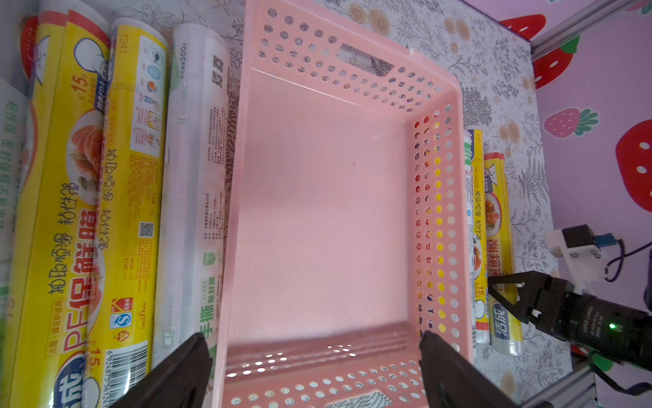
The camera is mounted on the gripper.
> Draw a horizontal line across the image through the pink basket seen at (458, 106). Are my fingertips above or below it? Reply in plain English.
The fingertips appear below the pink basket seen at (458, 106) in the image.
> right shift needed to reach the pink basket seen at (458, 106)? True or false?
True
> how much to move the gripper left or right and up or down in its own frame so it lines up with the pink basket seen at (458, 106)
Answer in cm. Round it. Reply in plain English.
Aligning the claw with the pink basket seen at (458, 106) in the tool frame takes 17 cm right and 7 cm up.
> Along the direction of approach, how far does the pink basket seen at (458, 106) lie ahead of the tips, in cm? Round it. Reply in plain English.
Measured along the approach axis, the fingertips are short of the pink basket seen at (458, 106) by 23 cm.
